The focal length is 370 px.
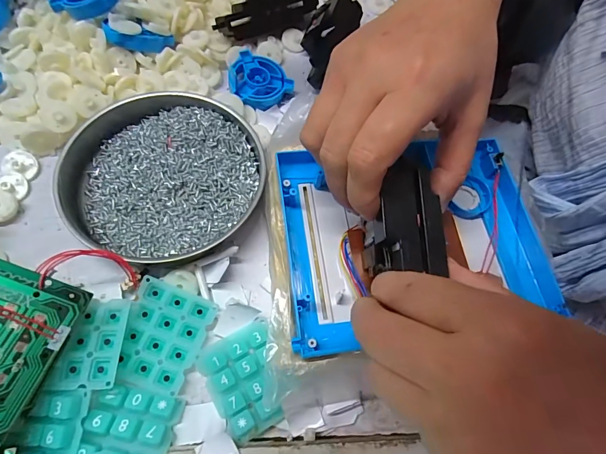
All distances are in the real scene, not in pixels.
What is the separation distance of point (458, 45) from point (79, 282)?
261 mm

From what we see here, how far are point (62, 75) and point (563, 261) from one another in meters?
0.390

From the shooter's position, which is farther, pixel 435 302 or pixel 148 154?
pixel 148 154

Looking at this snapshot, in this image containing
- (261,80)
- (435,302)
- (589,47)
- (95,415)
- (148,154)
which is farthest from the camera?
(261,80)

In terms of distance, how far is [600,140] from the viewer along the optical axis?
0.690ft

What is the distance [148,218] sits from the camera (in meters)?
0.255

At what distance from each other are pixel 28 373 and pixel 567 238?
1.055 ft

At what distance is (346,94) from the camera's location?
0.181 m

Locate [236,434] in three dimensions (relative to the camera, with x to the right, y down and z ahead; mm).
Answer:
(-37, 116, 205)

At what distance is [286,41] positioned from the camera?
1.127 ft

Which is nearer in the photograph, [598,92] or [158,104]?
[598,92]

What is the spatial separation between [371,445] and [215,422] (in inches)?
3.58

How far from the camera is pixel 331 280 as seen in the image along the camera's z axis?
23.0 centimetres

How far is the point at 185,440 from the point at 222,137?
0.204m

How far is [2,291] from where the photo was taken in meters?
0.187

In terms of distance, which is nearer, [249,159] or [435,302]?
[435,302]

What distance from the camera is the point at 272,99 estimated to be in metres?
0.307

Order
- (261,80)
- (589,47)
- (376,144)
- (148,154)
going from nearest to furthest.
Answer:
(376,144) < (589,47) < (148,154) < (261,80)

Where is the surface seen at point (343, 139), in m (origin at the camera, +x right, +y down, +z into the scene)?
(0.020, -0.043, 0.180)

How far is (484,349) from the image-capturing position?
0.123m

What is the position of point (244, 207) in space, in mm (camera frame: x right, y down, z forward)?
(-42, -14, 266)

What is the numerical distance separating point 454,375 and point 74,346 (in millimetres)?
198

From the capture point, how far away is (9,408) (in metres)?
0.173
